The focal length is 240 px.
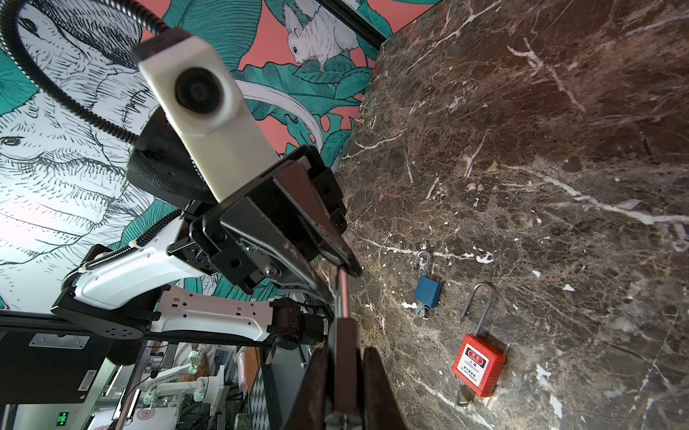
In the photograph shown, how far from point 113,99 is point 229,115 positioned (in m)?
0.677

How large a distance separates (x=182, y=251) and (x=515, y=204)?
389mm

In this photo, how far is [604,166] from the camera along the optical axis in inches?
9.10

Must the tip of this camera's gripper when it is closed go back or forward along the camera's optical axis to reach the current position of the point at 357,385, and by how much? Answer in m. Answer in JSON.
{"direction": "back", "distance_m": 0.025}

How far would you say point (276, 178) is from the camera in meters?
0.151

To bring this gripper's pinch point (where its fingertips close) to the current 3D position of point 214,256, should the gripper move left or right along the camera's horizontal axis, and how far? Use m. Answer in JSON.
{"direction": "left", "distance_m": 0.087}

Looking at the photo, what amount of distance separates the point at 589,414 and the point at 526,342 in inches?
2.41

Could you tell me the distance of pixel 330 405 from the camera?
0.210 feet

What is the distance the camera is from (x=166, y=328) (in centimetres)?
39.4

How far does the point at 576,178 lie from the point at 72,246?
98.5 cm

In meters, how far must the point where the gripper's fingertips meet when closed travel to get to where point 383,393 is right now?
0.036

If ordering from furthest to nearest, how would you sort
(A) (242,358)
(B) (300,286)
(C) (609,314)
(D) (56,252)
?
(A) (242,358) → (D) (56,252) → (C) (609,314) → (B) (300,286)

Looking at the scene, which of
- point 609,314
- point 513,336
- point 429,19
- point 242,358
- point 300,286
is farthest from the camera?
point 242,358

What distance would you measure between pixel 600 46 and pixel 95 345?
1259mm

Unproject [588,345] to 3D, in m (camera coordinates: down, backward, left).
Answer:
(0.099, -0.209, -0.215)

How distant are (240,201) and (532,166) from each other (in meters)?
0.324

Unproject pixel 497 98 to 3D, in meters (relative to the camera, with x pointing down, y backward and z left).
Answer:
(-0.169, -0.349, -0.226)

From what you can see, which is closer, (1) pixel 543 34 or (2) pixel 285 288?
(2) pixel 285 288

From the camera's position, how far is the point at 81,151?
0.565 m

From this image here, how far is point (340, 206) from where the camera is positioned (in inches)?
7.99

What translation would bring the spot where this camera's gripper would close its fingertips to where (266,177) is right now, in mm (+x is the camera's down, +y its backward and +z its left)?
(-78, -62, 47)

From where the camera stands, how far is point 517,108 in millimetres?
320

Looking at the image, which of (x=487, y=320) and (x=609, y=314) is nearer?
(x=609, y=314)

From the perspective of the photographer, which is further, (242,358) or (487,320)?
(242,358)

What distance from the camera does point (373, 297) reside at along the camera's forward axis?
0.469 m

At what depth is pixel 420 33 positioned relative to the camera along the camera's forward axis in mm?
574

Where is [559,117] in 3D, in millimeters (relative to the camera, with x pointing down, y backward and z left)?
(-113, -275, -249)
